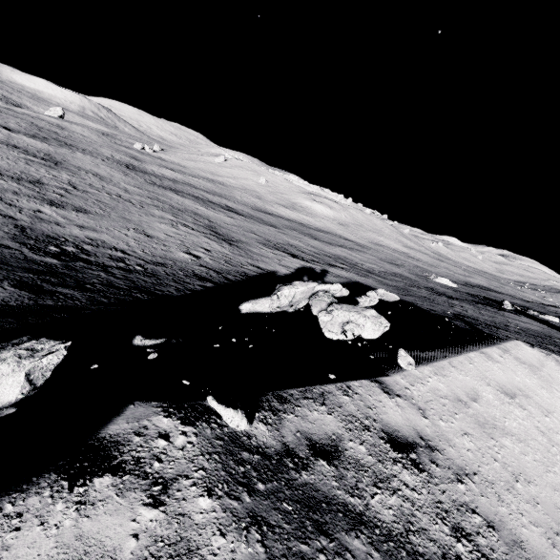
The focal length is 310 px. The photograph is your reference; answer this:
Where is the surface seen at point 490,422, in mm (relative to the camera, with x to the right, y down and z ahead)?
(3866, 2600, 5443)

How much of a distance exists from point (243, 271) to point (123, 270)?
9.61 metres

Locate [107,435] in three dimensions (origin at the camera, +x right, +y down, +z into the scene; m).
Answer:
(-1.52, 1.37, 2.74)

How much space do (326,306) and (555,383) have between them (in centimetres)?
637

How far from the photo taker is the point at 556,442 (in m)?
5.81

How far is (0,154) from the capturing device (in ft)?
119

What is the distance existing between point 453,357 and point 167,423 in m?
6.33

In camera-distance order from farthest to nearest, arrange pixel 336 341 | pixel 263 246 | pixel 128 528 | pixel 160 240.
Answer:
pixel 263 246 > pixel 160 240 > pixel 336 341 > pixel 128 528

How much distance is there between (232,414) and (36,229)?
23.3 m

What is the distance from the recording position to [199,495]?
7.74 ft

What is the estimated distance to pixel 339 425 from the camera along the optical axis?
3.79 meters

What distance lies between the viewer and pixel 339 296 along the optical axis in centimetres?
883

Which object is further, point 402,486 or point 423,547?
point 402,486

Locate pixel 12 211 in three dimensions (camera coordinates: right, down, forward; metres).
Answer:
(-18.27, -4.71, 21.61)

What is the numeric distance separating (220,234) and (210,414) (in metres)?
34.6

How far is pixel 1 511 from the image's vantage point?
222 cm

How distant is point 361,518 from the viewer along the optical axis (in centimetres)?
292

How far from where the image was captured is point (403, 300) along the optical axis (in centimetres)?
3174

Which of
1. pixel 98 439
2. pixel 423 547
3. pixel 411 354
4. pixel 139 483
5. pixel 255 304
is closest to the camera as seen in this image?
pixel 139 483

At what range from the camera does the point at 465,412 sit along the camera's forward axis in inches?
211

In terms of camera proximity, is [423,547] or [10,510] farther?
[423,547]

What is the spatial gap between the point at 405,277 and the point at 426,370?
169 feet

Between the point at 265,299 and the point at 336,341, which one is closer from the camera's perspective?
the point at 336,341
